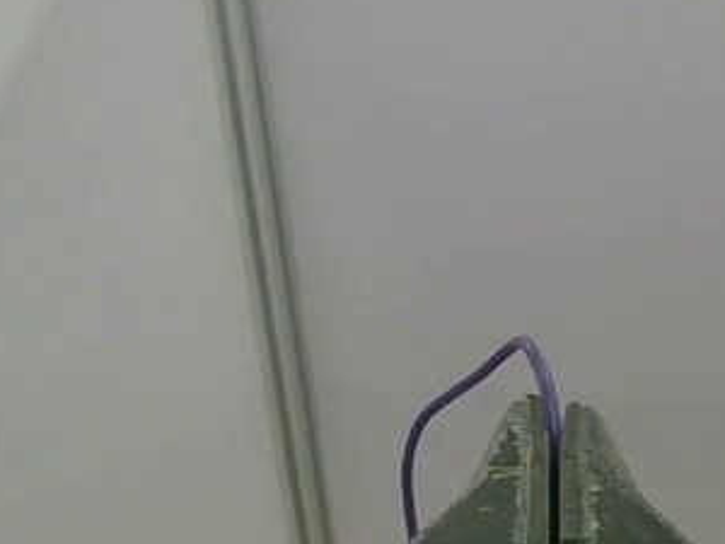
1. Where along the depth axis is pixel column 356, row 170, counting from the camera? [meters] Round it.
0.84
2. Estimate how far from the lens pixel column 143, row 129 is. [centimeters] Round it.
79
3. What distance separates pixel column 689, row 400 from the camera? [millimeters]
765
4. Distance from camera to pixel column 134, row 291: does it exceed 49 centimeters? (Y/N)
Y.
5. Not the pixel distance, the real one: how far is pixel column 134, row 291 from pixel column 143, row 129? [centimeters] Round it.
12
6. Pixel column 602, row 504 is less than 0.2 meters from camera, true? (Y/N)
Y.
